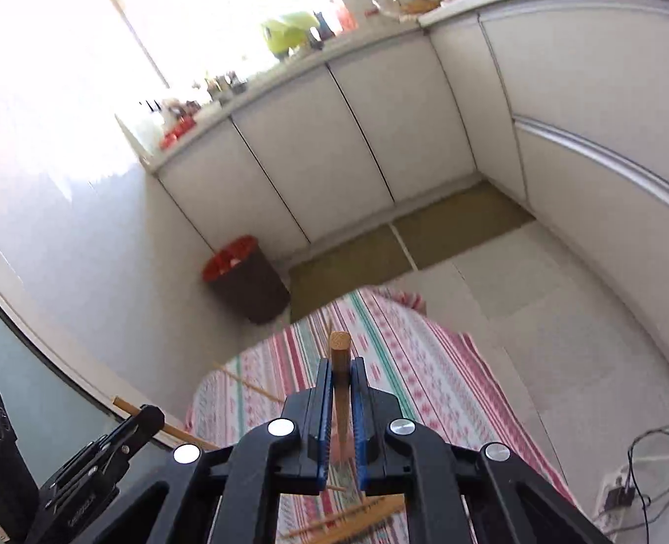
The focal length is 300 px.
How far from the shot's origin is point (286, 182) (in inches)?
46.21

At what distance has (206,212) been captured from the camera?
1208 millimetres

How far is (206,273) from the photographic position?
114.2 cm

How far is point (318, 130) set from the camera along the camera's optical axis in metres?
1.061

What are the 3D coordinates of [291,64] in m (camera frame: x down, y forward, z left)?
(-1.050, 1.268, 0.223)

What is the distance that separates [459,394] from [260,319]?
37.80 inches

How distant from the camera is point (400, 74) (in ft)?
3.102

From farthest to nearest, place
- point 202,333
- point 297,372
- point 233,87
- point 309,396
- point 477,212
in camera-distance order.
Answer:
point 233,87 > point 477,212 > point 202,333 > point 297,372 > point 309,396

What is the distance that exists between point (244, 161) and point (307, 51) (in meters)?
0.681

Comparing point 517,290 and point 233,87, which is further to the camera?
point 233,87

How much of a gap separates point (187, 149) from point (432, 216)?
1.042 m

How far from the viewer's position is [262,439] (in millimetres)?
73

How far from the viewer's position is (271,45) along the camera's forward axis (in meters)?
1.099

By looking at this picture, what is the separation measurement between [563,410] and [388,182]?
40.61 inches

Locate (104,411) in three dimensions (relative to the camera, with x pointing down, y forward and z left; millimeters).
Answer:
(269, 437, 470)

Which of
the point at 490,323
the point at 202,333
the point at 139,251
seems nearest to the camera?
the point at 490,323

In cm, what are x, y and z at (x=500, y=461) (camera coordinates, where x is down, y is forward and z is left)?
(5.0, 6.1, -4.5)

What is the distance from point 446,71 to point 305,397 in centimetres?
123.4

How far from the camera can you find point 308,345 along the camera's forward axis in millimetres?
606

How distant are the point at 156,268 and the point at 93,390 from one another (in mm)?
565

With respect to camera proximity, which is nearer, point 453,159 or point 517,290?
point 517,290

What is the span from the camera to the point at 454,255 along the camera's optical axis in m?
0.998

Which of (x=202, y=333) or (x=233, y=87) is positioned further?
(x=233, y=87)
